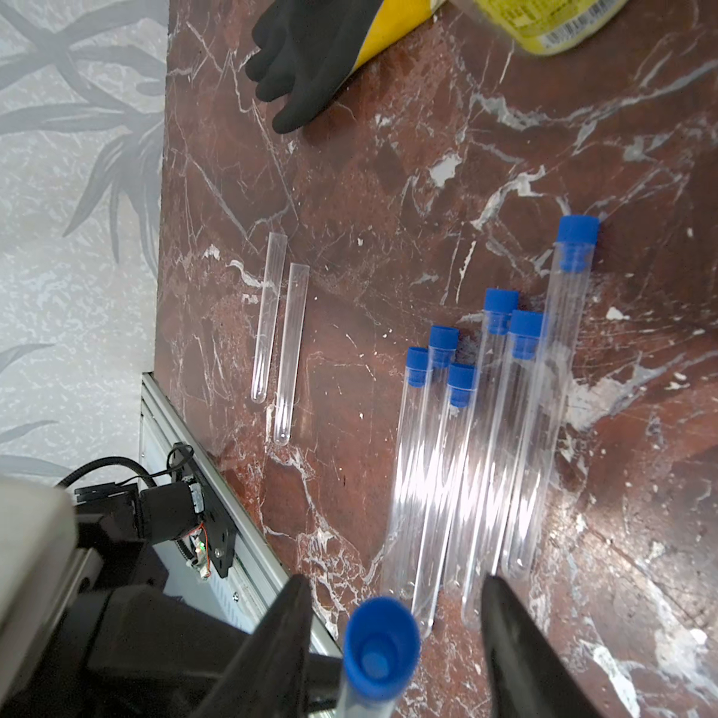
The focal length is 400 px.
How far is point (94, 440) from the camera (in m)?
0.713
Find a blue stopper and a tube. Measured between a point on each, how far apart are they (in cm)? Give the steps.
Blue stopper: at (383, 641), depth: about 8.4 cm
Tube: at (276, 245), depth: about 36.0 cm
Gap across the image: about 18.2 cm
Depth gap = 36.0 - 8.4 = 27.6 cm
Straight-line distance = sqrt(gap across the image^2 + depth gap^2) = sqrt(18.2^2 + 27.6^2) = 33.1 cm
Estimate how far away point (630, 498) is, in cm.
16.7
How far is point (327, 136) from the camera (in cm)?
30.2
